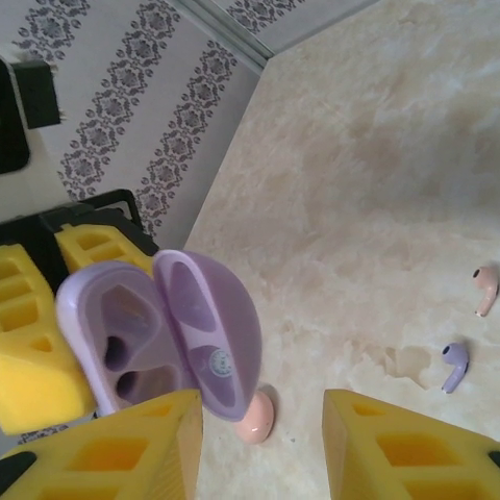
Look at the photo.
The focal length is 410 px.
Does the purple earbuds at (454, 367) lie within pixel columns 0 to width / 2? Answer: no
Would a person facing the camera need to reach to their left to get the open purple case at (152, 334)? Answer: no
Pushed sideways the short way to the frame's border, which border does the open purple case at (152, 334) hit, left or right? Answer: left
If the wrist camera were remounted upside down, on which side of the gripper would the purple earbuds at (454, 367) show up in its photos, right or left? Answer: left
